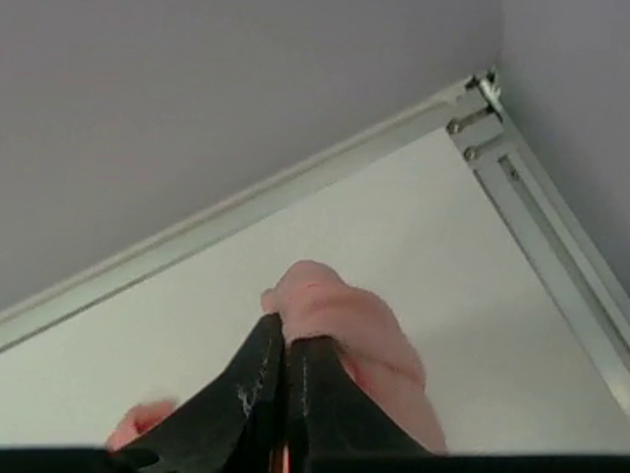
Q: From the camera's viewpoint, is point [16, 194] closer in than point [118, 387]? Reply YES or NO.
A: YES
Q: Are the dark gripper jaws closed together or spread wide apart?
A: closed together
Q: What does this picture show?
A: A dark gripper holds a crumpled pink cloth over a plain white surface edged by pale metal rails, with grey areas beyond.
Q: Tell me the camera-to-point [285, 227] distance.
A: About 0.589 m
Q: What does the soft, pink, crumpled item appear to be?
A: a piece of cloth
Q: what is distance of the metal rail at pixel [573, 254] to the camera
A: About 0.541 m
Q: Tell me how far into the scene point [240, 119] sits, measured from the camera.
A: About 0.479 m
